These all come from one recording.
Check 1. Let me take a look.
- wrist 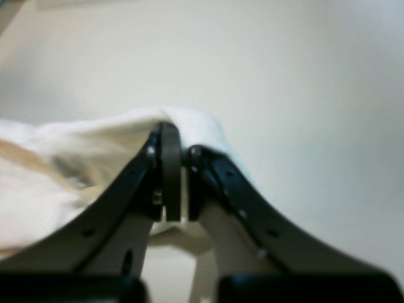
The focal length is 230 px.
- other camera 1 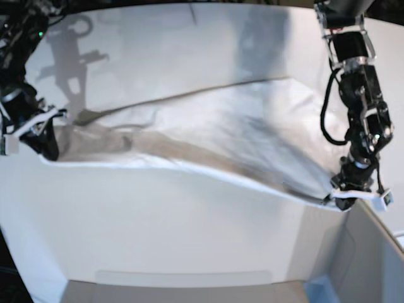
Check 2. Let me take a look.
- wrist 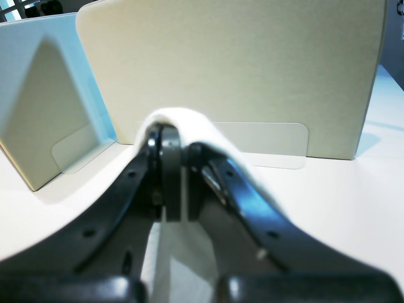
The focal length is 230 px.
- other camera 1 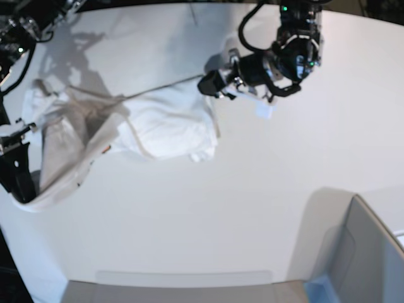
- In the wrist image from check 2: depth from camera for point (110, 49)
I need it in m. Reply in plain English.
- Point (110, 49) lies at roughly 0.605 m from the camera.
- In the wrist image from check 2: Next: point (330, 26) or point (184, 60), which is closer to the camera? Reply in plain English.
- Checking point (330, 26) against point (184, 60), the one with less depth is point (330, 26).
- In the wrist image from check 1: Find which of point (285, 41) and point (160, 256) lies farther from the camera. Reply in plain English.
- Seen from the camera, of point (285, 41) and point (160, 256) the further one is point (285, 41).
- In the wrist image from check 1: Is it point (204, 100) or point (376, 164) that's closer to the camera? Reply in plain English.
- From the camera's viewpoint, the closer of point (204, 100) and point (376, 164) is point (376, 164).
